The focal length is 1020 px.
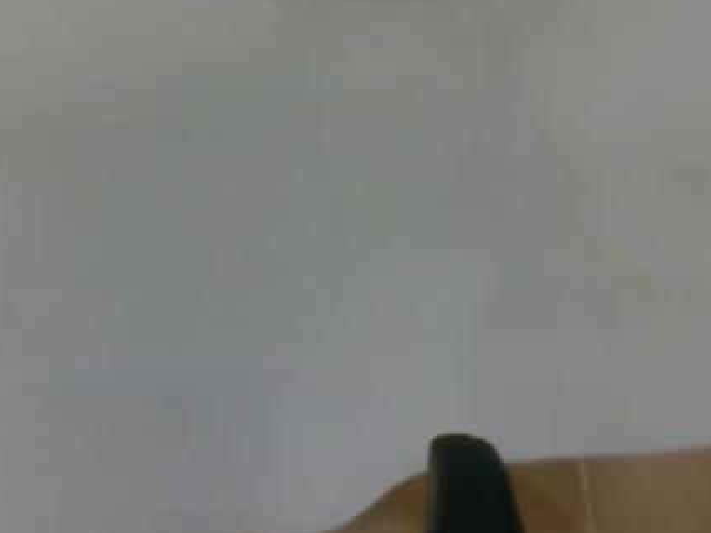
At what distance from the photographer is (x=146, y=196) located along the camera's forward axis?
0.50 meters

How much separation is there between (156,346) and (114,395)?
3.0 cm

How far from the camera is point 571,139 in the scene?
0.54 metres

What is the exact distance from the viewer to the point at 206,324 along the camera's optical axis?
0.49 metres

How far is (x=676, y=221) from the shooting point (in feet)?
1.75

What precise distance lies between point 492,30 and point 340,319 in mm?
179

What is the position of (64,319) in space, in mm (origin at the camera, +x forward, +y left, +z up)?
(478, 137, -25)

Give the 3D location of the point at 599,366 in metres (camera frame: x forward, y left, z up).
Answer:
(0.508, -0.119, -0.049)

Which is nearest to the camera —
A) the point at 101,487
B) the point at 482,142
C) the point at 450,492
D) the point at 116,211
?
the point at 450,492

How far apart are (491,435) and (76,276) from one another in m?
0.21

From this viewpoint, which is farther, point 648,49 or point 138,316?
point 648,49

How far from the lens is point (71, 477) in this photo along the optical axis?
1.509ft

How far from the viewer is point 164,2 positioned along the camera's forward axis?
1.735 ft

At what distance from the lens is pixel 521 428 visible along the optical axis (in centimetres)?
49.4

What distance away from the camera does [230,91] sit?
0.52 m

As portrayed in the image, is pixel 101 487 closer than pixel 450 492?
No

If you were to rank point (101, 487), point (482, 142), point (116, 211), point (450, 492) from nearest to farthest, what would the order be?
1. point (450, 492)
2. point (101, 487)
3. point (116, 211)
4. point (482, 142)

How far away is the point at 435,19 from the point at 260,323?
0.19 metres

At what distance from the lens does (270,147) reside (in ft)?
1.69

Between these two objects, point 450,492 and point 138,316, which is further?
point 138,316

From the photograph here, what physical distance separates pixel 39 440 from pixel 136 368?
0.05 meters

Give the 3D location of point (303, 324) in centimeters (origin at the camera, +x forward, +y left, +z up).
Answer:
(49.3, 2.5, -2.8)

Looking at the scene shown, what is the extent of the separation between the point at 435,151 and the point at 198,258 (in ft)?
0.44
